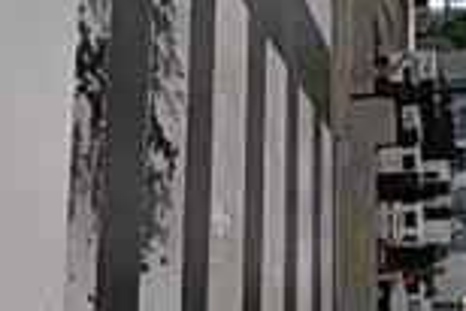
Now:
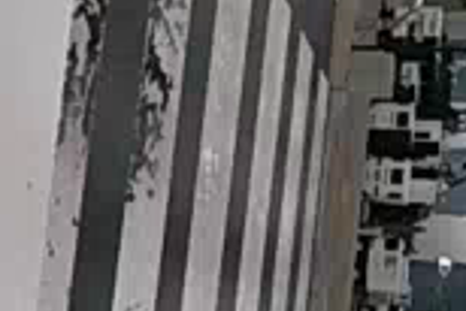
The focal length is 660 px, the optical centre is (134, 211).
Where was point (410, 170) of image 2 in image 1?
[422, 212]
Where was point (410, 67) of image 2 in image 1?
[410, 111]
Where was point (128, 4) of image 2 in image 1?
[127, 78]
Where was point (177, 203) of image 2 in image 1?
[191, 269]
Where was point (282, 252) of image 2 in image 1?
[302, 306]
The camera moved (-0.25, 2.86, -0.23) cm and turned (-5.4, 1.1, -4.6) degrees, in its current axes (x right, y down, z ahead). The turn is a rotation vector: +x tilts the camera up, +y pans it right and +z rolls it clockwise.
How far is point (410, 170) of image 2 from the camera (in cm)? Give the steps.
In image 1: (422, 212)
Lens distortion: small
Corrected for the turn = (422, 212) rotated by (5.4, -1.1, 4.6) degrees = (409, 172)
Shift in y = 172 - 170 = 2 px, too small to triangulate
Estimated depth ~ 883.2 cm
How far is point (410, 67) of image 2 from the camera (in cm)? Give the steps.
In image 1: (410, 111)
Lens distortion: small
Corrected for the turn = (410, 111) rotated by (5.4, -1.1, 4.6) degrees = (410, 70)
Shift in y = 70 - 67 = 3 px, too small to triangulate
Estimated depth ~ 835.2 cm
